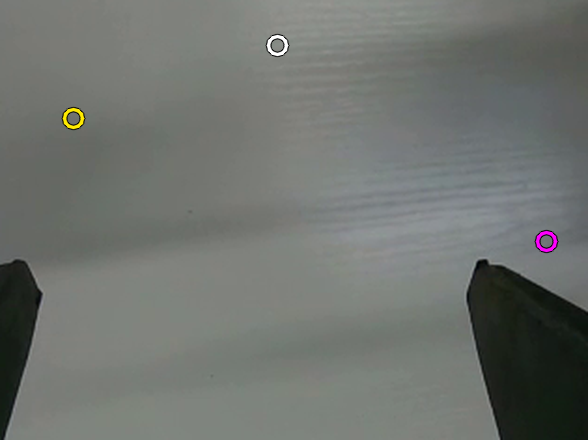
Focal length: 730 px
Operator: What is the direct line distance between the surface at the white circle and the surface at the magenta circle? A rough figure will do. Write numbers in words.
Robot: one hundred forty millimetres
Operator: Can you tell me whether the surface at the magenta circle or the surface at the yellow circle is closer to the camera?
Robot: the surface at the yellow circle
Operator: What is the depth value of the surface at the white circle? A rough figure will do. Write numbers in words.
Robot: two hundred forty-seven millimetres
